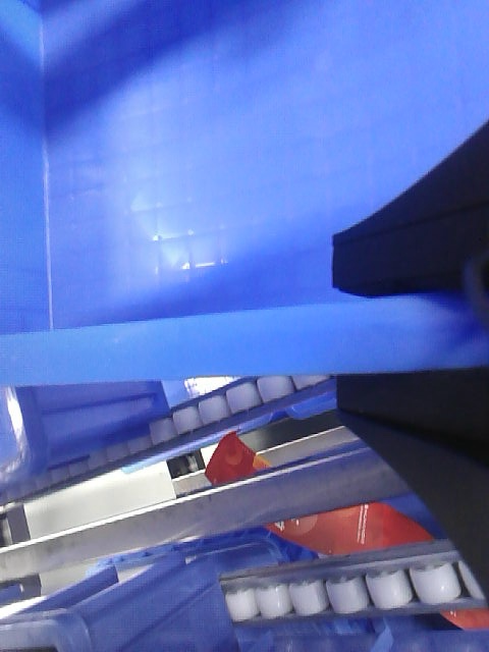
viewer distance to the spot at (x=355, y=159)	26.6 centimeters
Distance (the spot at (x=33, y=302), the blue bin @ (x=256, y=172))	16.6 centimeters
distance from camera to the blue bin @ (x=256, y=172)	28.8 centimeters
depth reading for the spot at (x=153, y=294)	31.2 centimeters
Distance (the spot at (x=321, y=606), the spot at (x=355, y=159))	35.3 centimeters
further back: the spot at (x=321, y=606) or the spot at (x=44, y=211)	The spot at (x=321, y=606)
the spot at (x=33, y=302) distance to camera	33.2 centimeters
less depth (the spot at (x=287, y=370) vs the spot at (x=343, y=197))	The spot at (x=287, y=370)
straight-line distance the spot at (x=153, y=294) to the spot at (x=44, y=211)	10.3 centimeters
